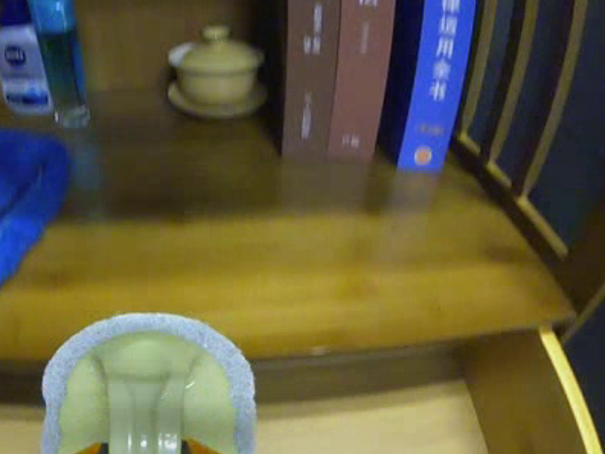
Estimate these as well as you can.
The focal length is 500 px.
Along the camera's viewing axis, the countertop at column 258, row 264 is 28.5 centimetres out.
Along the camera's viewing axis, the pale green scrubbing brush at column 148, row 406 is 12.9 centimetres out.
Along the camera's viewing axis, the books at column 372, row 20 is 30.9 centimetres out.
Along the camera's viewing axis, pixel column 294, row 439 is 31.5 centimetres out.
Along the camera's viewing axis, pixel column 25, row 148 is 26.9 centimetres out.
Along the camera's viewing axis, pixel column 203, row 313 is 25.0 centimetres out.
